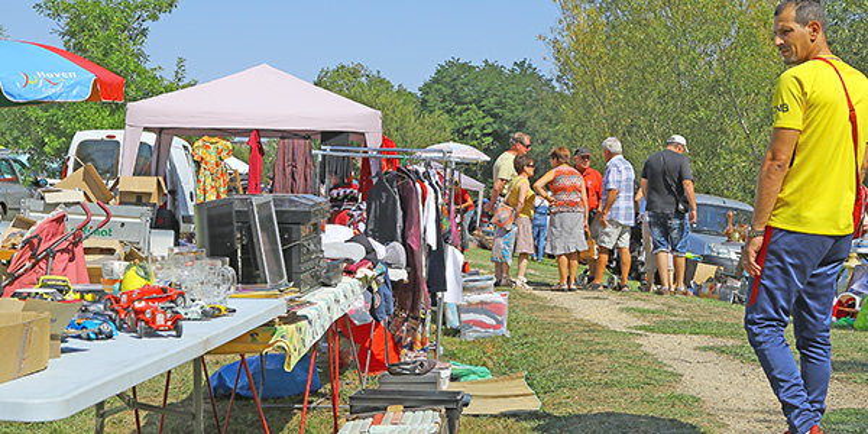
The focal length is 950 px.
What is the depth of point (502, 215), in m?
11.688
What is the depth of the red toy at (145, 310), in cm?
290.0
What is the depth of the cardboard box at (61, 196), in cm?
646.1
